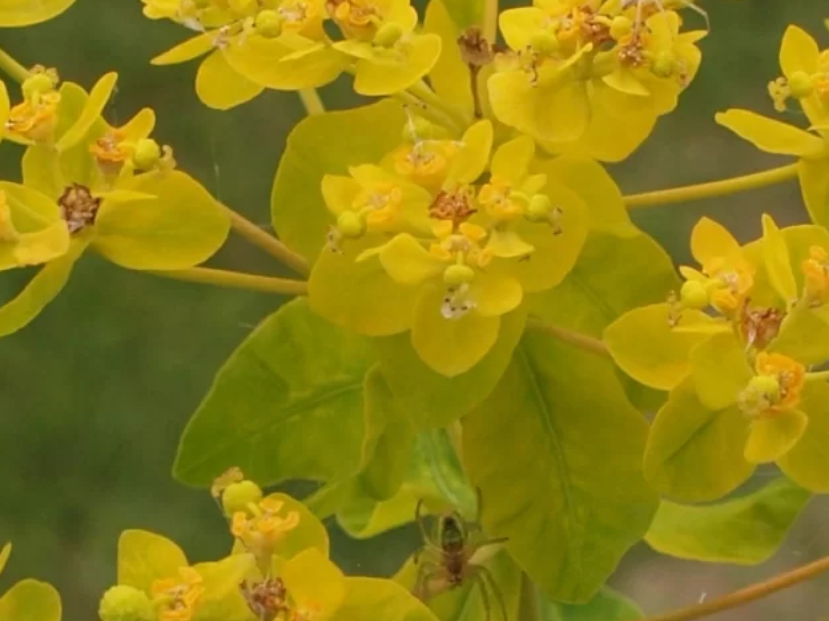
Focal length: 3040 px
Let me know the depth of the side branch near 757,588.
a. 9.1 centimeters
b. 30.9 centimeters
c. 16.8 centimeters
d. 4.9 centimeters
b.
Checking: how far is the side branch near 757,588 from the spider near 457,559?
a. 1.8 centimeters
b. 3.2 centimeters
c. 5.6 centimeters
b.
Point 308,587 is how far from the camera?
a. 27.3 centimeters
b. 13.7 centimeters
a.
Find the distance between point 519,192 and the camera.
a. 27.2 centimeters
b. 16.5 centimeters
a.
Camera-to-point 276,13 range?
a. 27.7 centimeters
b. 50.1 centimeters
a.
